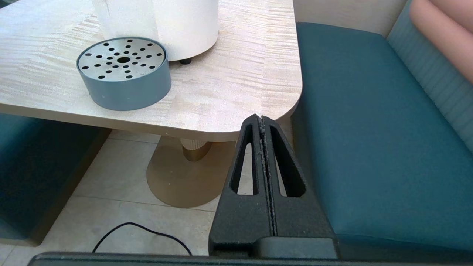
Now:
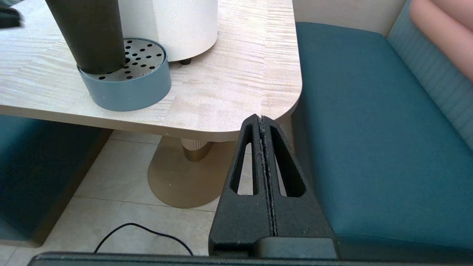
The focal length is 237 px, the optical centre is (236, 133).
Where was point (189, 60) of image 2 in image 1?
[189, 60]
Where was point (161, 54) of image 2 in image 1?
[161, 53]
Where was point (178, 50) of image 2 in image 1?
[178, 50]
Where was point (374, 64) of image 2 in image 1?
[374, 65]
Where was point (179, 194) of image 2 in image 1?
[178, 194]
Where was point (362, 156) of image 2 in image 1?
[362, 157]
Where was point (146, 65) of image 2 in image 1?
[146, 65]
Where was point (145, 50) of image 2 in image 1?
[145, 50]
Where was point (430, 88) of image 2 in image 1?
[429, 89]
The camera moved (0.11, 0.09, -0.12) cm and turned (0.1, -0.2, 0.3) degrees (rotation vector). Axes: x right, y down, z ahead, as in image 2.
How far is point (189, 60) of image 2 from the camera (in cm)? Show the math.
In image 1: (189, 60)
Lens distortion: small
With the camera's turn undone = (189, 60) rotated by (-0.1, 0.2, -0.3) degrees = (190, 61)
Shift in x = 190 - 189 = 1 px, too small to triangulate
Estimated depth ~ 42.4 cm
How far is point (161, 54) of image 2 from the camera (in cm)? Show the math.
In image 1: (161, 53)
Lens distortion: small
With the camera's turn undone = (161, 53) rotated by (-0.1, 0.2, -0.3) degrees = (162, 54)
Shift in x = 162 - 161 = 1 px, too small to triangulate
Estimated depth ~ 35.5 cm
